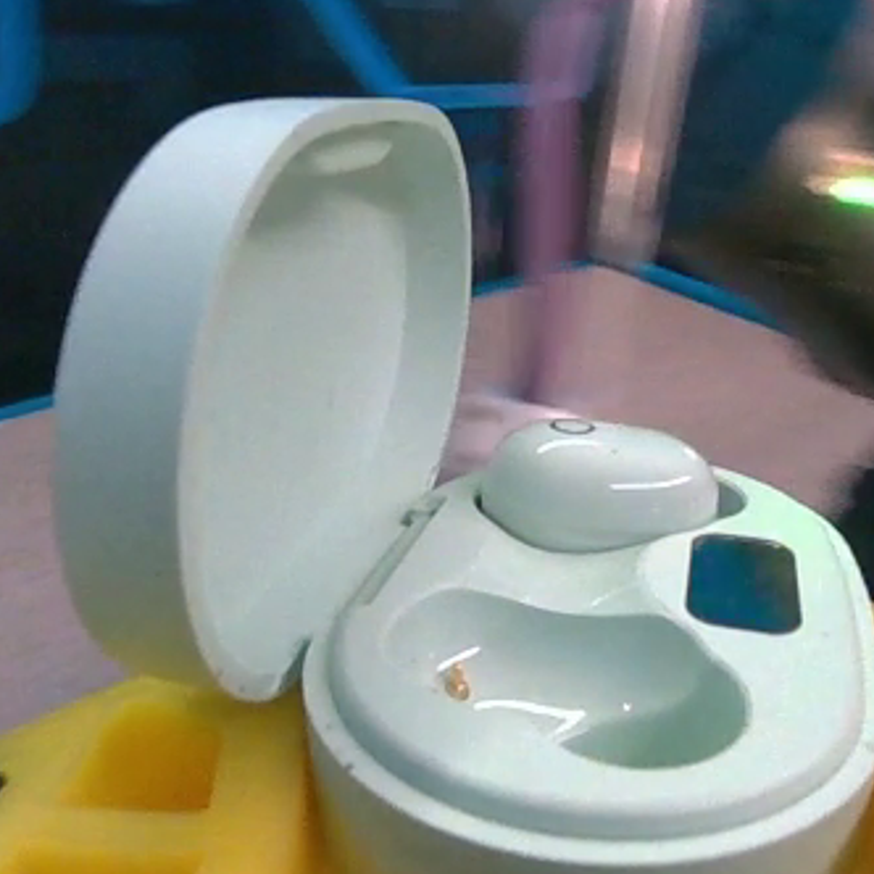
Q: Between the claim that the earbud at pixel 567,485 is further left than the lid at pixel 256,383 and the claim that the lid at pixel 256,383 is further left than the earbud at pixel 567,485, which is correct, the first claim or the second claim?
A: The second claim
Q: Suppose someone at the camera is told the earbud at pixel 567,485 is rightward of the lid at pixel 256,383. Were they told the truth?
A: Yes
